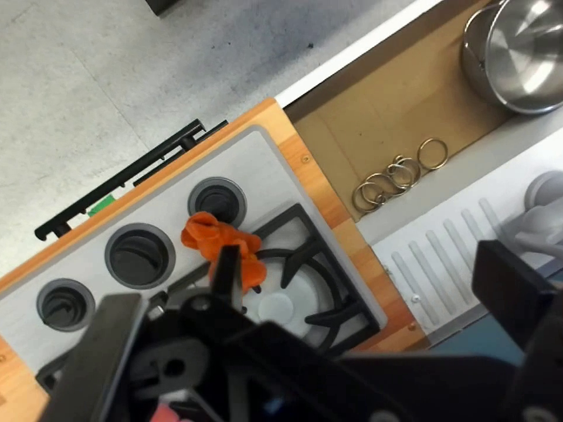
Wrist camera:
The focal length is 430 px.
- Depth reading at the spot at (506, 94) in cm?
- About 41.1 cm.
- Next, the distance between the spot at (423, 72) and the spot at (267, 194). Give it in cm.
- About 21.9 cm.
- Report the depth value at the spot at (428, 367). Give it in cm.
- About 9.1 cm.
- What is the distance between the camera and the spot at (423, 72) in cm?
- About 44.0 cm.
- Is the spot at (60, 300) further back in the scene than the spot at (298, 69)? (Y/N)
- N.
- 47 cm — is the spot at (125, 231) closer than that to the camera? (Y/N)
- Y.
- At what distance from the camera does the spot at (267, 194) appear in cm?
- About 35.9 cm.
